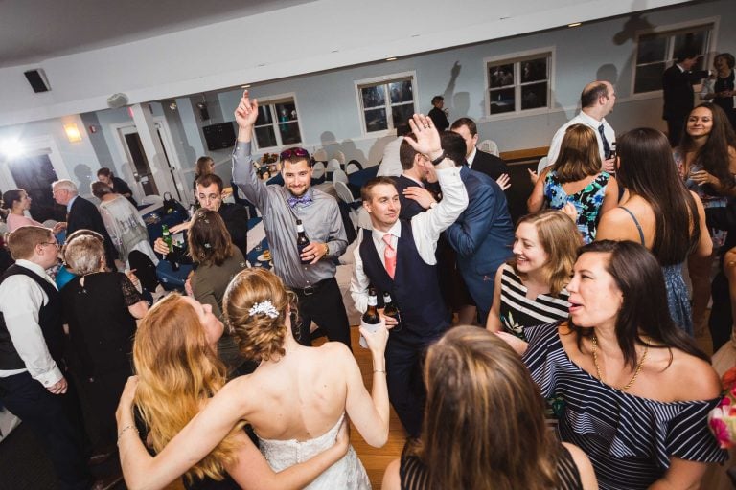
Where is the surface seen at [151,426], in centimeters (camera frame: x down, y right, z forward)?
(66, -78, 138)

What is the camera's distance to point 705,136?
300 cm

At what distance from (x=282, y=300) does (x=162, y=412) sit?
0.57m

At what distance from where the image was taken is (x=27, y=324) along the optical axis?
2215mm

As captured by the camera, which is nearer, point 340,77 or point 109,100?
point 109,100

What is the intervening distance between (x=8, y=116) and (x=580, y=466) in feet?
29.2

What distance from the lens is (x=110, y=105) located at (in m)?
5.52

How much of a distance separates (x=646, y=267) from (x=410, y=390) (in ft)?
5.06

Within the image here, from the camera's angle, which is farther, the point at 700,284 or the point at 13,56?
the point at 13,56

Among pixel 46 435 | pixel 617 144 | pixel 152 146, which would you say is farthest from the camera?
pixel 152 146

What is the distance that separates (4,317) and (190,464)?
1928 mm

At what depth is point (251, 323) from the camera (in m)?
1.32

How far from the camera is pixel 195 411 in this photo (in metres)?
1.39

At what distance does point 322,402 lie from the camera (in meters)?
1.38

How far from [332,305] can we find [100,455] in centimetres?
216

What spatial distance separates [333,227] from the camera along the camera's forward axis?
2791mm

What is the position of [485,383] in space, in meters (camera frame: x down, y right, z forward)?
(0.30, 0.26, 0.84)

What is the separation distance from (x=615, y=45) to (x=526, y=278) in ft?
33.4

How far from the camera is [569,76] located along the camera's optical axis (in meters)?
9.60

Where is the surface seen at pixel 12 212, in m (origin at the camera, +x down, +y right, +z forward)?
(-0.39, -4.26, 4.59)

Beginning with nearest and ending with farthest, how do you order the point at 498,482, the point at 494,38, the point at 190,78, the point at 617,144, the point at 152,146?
the point at 498,482
the point at 617,144
the point at 494,38
the point at 190,78
the point at 152,146

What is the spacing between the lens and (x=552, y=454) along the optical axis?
957 mm

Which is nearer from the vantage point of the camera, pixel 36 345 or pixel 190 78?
pixel 36 345
